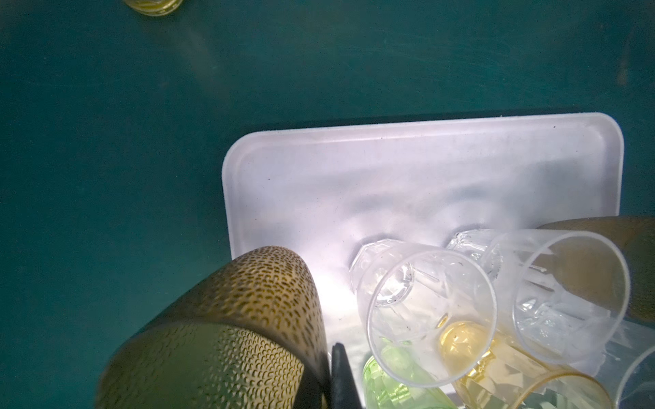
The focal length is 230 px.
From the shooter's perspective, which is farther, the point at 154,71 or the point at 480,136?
the point at 480,136

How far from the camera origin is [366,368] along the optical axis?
232 mm

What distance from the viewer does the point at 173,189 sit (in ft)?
0.653

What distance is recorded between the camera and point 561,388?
6.27 inches

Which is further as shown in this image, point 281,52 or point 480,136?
point 480,136

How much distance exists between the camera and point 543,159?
229 mm

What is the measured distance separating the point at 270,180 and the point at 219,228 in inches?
2.42

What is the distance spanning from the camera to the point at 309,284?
0.420 ft

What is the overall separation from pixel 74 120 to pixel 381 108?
10.14 inches

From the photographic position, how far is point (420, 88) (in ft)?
0.693

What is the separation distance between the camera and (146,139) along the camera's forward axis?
193 millimetres

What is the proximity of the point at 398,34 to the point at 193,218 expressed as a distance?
23.8cm

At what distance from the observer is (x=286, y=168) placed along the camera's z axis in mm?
204

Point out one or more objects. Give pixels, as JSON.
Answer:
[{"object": "dotted brown tumbler", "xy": [230, 319]}]

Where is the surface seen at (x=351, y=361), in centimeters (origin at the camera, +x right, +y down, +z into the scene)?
(2.9, 12.9, 23.1)

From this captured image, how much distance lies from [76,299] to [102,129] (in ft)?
0.460

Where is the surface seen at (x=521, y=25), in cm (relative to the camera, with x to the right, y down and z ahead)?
(18.5, -17.4, 21.4)
